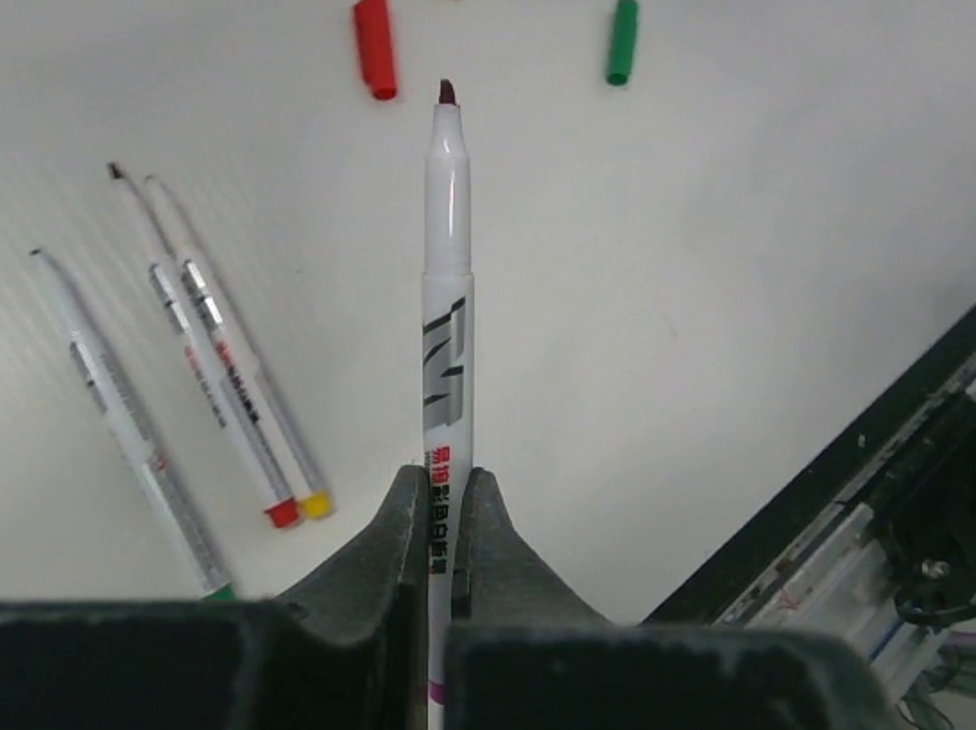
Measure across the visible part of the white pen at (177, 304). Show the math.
Real size ≈ 13.4 cm
Edge pixels: (109, 171), (291, 524)
Size in the image = sqrt((291 - 109)^2 + (524 - 171)^2) = 397 px
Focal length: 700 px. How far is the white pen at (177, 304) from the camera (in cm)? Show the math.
Distance = focal length * real size / size in the image = 700 * 13.4 / 397 = 23.6 cm
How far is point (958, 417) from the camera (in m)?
0.394
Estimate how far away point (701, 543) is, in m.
0.315
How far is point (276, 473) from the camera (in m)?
0.237
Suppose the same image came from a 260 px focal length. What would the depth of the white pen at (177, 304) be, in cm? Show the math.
Distance = focal length * real size / size in the image = 260 * 13.4 / 397 = 8.8 cm
